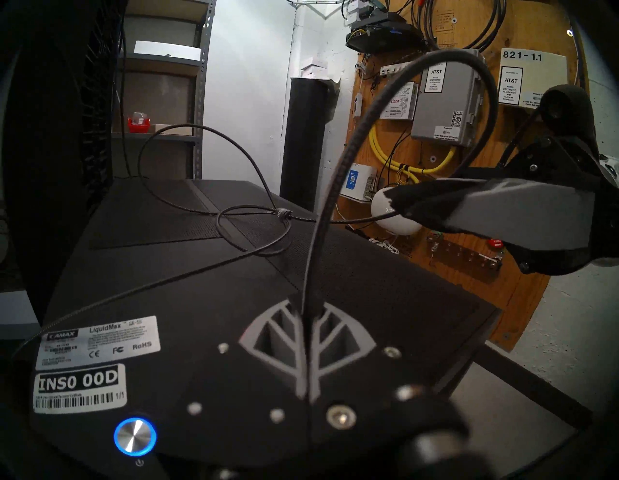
Is the point at (269,10) further away from the camera than the point at (493,59)?
=> Yep.
Check which of the point at (246,162) and the point at (202,25) is farther from the camera.
=> The point at (246,162).
Which is the closer of the two, the point at (250,67) or the point at (184,21)?
=> The point at (184,21).
